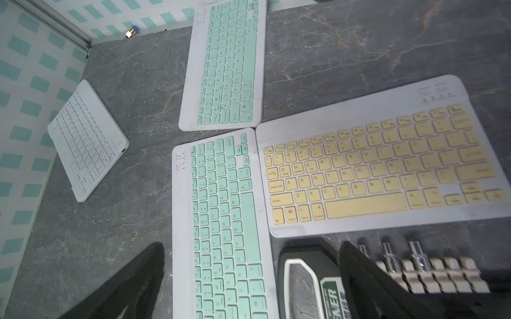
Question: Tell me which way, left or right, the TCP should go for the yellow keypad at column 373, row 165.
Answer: Right.

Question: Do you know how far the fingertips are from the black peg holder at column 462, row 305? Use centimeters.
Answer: 21.8 cm.

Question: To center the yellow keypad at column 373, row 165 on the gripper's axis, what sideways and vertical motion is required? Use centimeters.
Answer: 14.7 cm to the right, 2.1 cm down.

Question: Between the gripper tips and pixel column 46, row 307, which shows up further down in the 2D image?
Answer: Pixel column 46, row 307.

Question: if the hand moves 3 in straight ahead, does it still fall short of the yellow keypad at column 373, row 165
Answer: Yes.

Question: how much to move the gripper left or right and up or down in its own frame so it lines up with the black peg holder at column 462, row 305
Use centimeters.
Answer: 19.2 cm to the right, 10.0 cm down.

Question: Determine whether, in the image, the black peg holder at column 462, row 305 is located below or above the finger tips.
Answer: Below.

